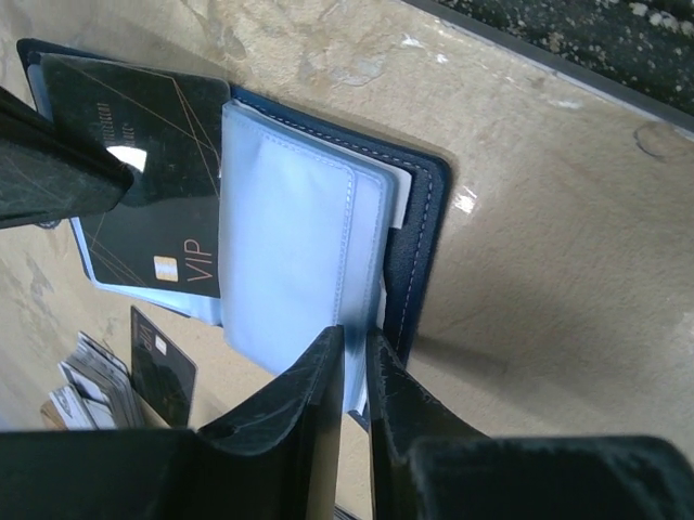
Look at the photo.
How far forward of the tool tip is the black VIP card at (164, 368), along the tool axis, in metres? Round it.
About 0.05m.

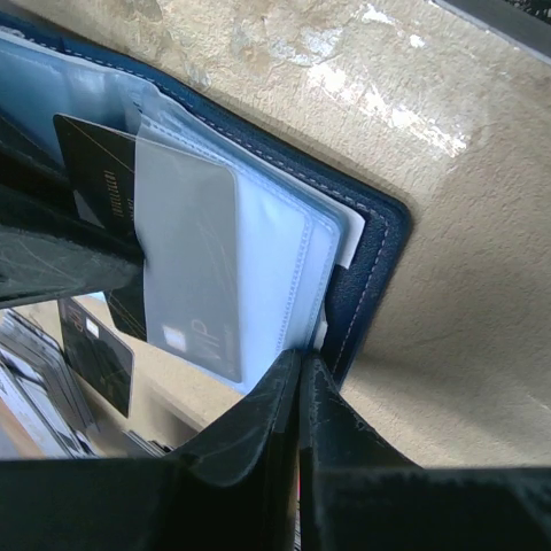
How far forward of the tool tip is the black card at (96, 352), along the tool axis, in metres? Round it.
About 0.07m.

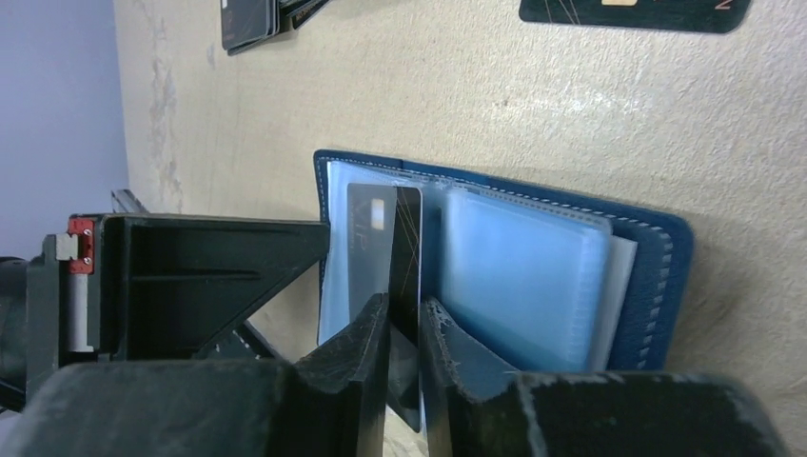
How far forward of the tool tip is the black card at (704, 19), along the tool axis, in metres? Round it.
About 0.01m.

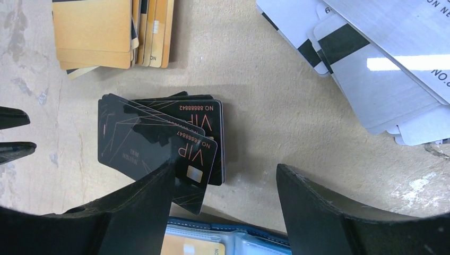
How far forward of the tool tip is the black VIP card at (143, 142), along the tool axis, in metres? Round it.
About 0.02m.

